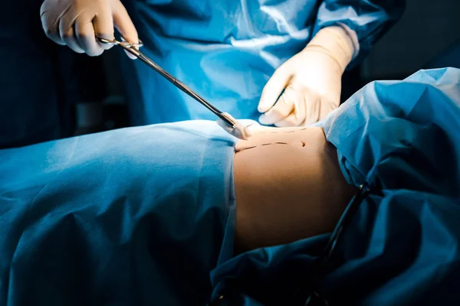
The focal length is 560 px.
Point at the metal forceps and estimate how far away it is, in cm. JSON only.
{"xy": [221, 115], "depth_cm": 68.8}
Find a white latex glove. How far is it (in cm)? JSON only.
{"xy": [308, 81], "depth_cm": 86.9}
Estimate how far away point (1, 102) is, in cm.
89.5
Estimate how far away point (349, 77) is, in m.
1.100
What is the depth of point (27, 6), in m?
0.937
